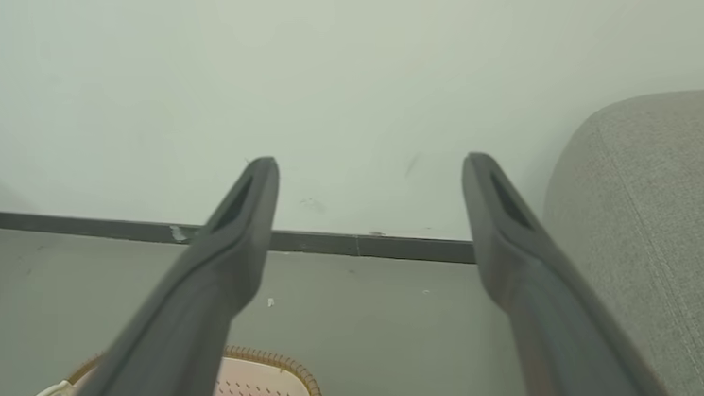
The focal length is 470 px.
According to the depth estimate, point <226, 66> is 66 centimetres from the camera.
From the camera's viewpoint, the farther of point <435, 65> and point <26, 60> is point <26, 60>.
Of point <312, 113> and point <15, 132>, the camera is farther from point <15, 132>.
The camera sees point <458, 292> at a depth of 75 centimetres.
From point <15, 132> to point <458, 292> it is 85 centimetres.
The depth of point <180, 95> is 72 centimetres.
